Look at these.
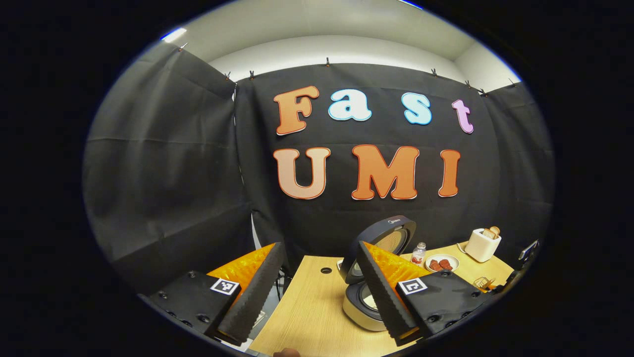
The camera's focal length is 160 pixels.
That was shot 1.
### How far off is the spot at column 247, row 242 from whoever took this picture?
33.1 inches

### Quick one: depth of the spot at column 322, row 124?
31.6 inches

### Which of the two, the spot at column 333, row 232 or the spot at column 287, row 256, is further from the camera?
the spot at column 287, row 256

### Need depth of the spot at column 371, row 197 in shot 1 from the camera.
31.2 inches

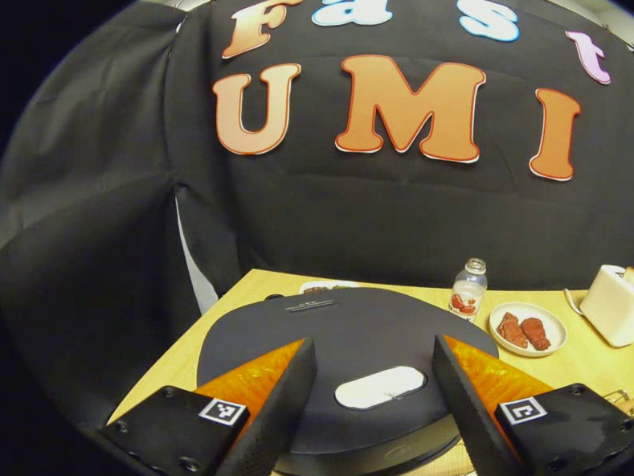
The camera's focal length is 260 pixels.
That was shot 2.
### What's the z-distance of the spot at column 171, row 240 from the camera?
34.4 inches

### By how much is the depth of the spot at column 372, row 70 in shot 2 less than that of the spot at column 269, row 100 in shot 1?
13.3 inches

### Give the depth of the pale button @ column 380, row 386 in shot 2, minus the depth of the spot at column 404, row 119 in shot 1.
-23.5 inches

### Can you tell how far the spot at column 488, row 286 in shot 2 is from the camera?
24.9 inches

